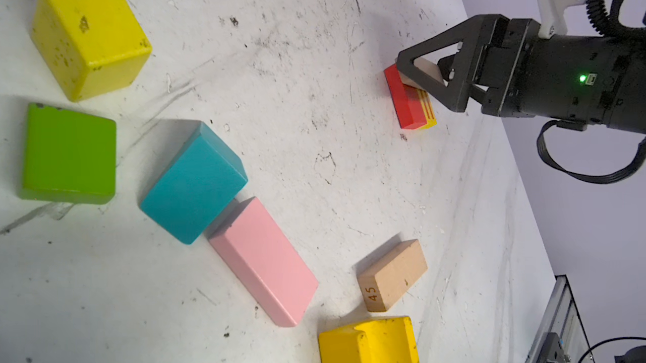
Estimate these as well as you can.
Which direction, right or left, gets the pink block at <250, 243> over to the green block at <69, 148>? Answer in JSON. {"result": "left"}
Would a 2 cm gap between the fingers be too small for the pink block at <250, 243>? Answer in JSON. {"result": true}
Horizontal position check: is the teal block at <203, 177> right or left of the cube at <93, 44> in the image? Answer in JSON. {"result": "right"}
Toward the pink block at <250, 243> in the image: is the cube at <93, 44> moved up or down? Answer in JSON. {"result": "down"}
Relative to the photo, should the teal block at <203, 177> be pushed down or up so it arrives at the pink block at <250, 243>? Answer in JSON. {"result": "down"}
